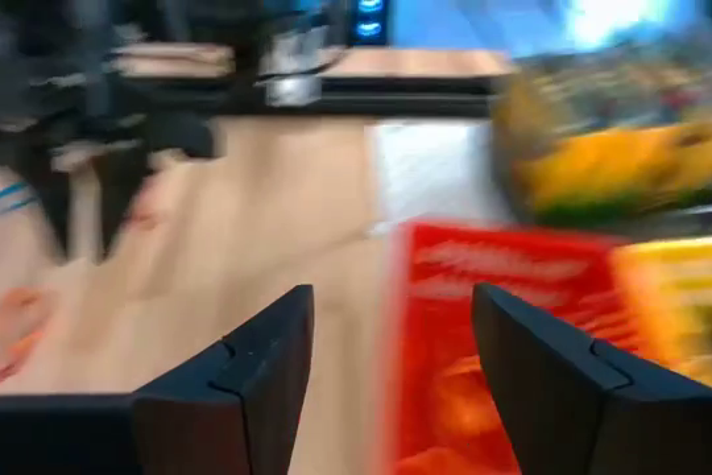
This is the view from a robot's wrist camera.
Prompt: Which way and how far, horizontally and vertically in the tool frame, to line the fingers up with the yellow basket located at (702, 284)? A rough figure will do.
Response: The in-plane displacement from the gripper axis to the yellow basket located at (702, 284) amounts to 0.18m to the right and 0.05m down.

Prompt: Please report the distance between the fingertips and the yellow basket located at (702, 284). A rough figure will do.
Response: The yellow basket located at (702, 284) is located 0.22m from the end effector's fingertips.

